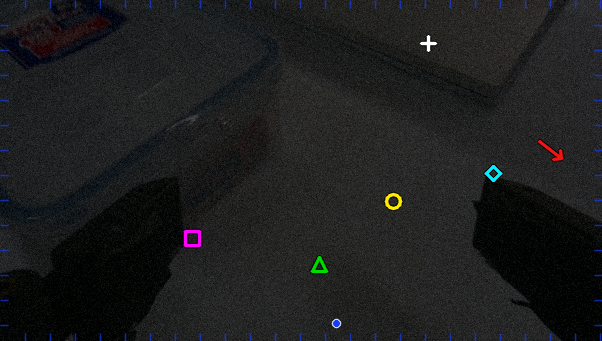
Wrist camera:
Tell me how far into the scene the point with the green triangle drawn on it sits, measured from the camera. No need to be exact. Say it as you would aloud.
fifteen centimetres

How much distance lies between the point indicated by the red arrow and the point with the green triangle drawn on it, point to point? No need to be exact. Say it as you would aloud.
sixteen centimetres

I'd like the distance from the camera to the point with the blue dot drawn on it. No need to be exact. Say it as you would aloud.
fourteen centimetres

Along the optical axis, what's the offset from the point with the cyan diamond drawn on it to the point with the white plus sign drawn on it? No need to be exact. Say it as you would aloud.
five centimetres

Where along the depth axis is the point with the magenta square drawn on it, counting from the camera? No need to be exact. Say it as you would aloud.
sixteen centimetres

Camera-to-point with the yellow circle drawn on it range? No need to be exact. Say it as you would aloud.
seventeen centimetres

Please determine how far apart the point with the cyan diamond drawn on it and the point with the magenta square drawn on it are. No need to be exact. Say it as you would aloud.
seventeen centimetres

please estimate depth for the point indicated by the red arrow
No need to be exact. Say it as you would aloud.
eighteen centimetres

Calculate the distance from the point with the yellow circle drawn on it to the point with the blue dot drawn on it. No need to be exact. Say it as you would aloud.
seven centimetres

